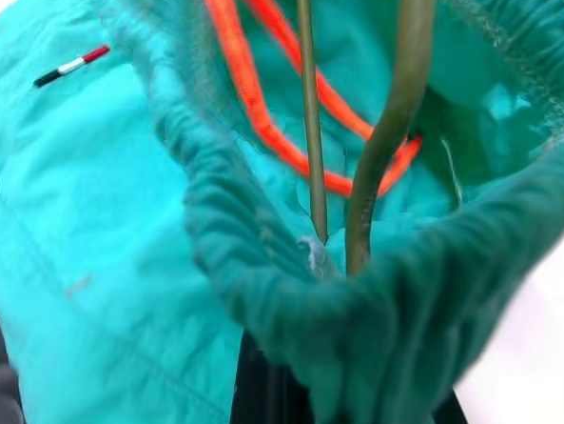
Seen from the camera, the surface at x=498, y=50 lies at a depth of 0.109 m.
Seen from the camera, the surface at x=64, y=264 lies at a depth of 0.139 m.
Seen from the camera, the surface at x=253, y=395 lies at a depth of 0.061 m.
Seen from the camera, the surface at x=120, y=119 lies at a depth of 0.158 m.
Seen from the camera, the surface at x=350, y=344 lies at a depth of 0.064 m.
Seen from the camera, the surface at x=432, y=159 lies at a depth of 0.144 m.
